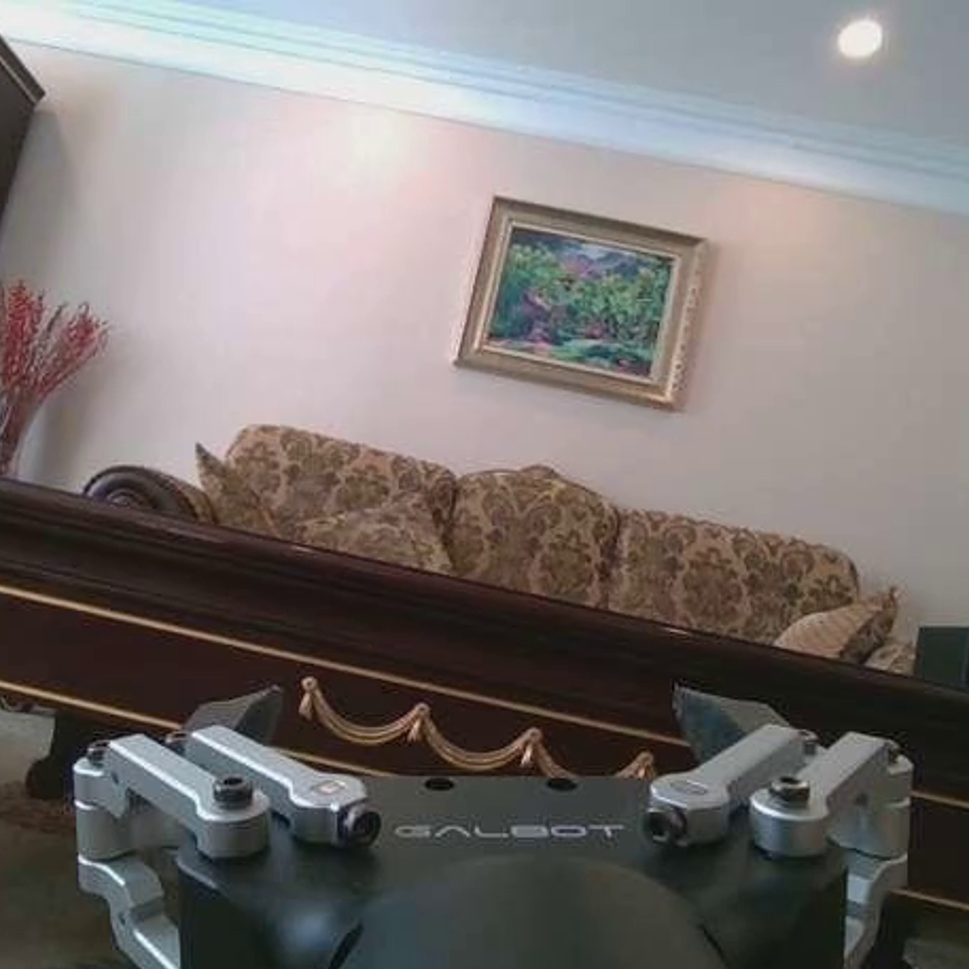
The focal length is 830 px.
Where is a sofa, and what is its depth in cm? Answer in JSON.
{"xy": [514, 533], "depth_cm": 262.3}
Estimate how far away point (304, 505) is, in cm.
261.1
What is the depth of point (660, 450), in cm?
295.6
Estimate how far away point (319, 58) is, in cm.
318.2
